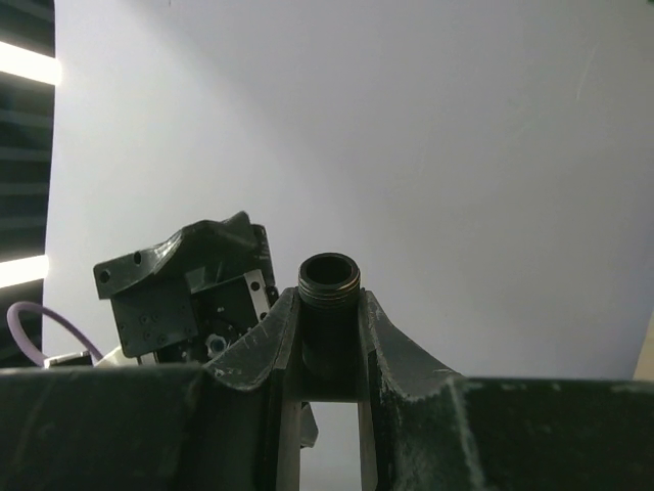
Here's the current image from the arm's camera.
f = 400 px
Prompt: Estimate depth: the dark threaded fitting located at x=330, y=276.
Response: It's about 134 millimetres away.

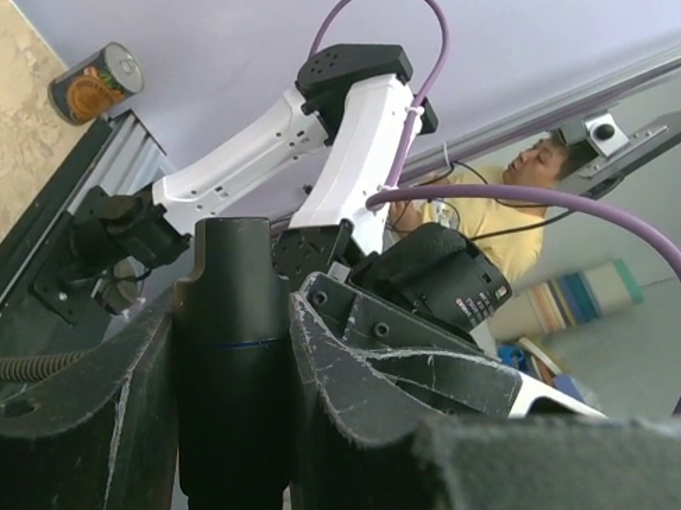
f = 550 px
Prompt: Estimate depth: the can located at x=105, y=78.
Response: It's about 702 millimetres away.

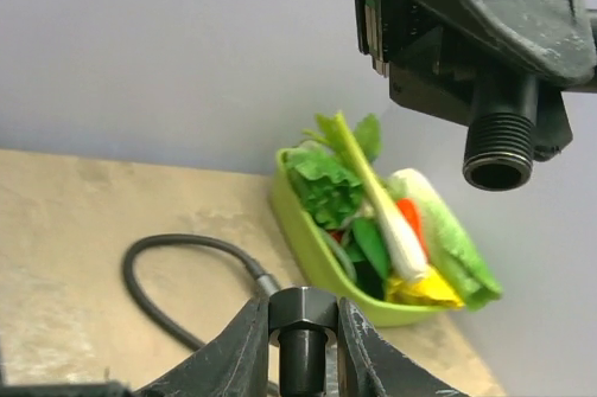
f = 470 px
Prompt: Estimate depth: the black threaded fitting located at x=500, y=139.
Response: It's about 139 millimetres away.

